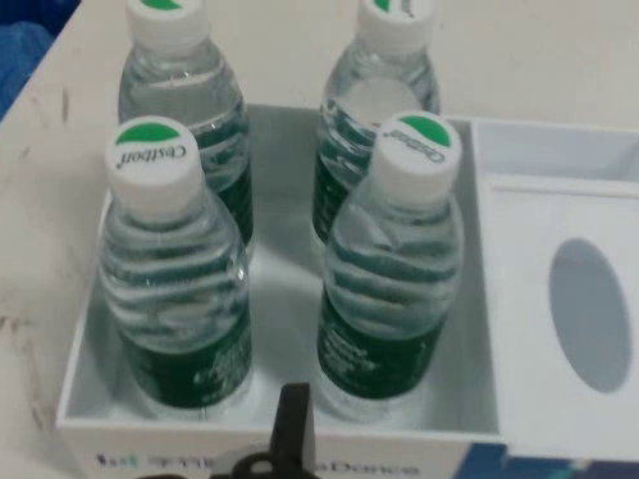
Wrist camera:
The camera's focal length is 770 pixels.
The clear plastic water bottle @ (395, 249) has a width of 58 mm.
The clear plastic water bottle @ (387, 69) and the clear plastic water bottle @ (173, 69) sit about 92 mm from each other.
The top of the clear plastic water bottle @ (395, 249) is 191 mm above the table.
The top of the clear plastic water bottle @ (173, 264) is 192 mm above the table.
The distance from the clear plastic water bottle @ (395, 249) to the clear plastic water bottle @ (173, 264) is 86 mm.
